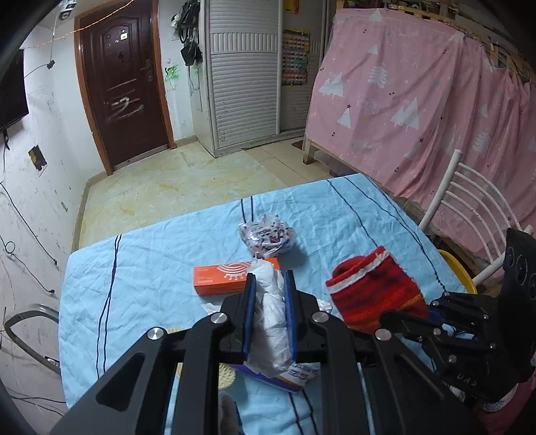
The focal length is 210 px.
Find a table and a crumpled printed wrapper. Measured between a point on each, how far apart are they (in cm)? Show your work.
Table: pixel (144, 267), depth ≈ 22.9 cm
Crumpled printed wrapper: pixel (268, 236), depth ≈ 24.0 cm
Offset across the image ≈ 16.6 cm
Depth offset = 24.0 − 22.9 = 1.1 cm
Distance = √(offset across the image² + depth offset²) = √(16.6² + 1.1²) = 16.6 cm
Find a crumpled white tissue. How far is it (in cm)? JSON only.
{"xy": [272, 321], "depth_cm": 9.5}
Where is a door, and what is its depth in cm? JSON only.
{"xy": [123, 87], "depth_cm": 133.1}
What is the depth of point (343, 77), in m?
1.134
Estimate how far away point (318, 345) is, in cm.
6.8
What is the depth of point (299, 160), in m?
1.894
